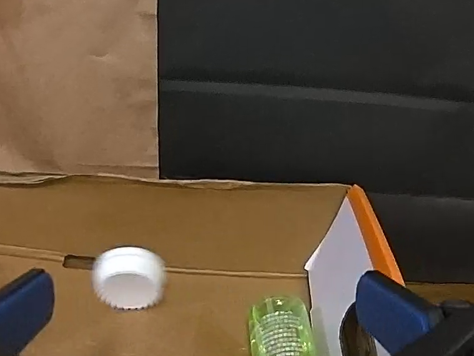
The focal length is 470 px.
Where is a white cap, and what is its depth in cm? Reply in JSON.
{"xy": [127, 275], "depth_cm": 26.6}
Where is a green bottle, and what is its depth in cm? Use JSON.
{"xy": [283, 348], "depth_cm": 20.5}
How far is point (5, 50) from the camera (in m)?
0.350
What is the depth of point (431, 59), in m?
0.244
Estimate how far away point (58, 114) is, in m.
0.347
